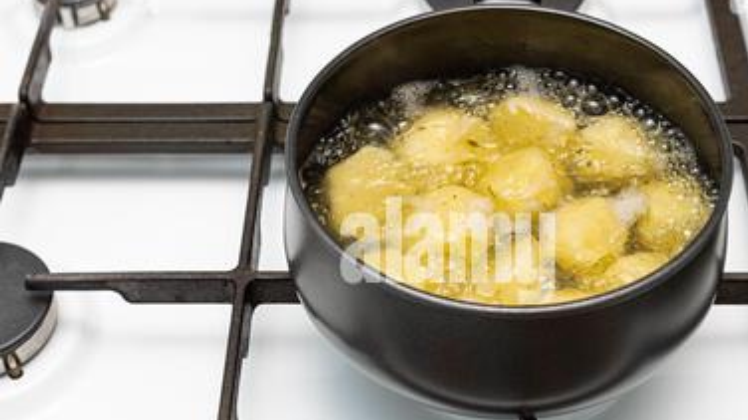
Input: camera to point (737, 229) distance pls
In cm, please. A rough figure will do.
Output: 101 cm
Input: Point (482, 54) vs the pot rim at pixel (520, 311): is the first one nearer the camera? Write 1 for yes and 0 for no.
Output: 0
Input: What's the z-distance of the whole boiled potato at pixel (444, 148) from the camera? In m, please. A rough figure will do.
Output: 0.94 m
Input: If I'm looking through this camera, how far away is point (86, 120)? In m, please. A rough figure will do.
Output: 1.04 m
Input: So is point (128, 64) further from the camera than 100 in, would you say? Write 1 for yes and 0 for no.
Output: 0
